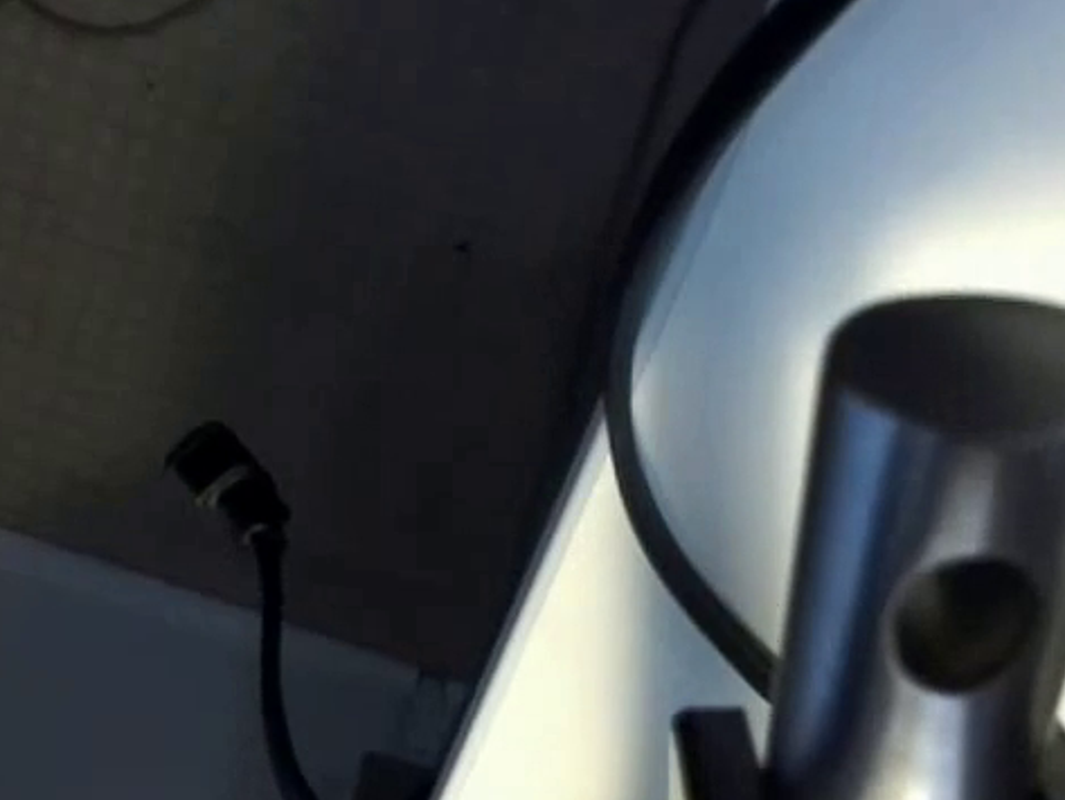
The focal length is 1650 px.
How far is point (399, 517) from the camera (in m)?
1.095
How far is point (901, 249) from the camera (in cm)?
24.5
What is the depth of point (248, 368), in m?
1.053
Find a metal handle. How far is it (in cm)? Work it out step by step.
Location: (985, 390)
Endpoints: (784, 642), (1054, 720)
Size in pixels = √((1054 - 784)² + (720 - 642)²) = 281 px
True size ≈ 2.3 cm
Distance from the camera = focal length × true size / size in pixels = 1650 × 2.3 / 281 = 13.5 cm
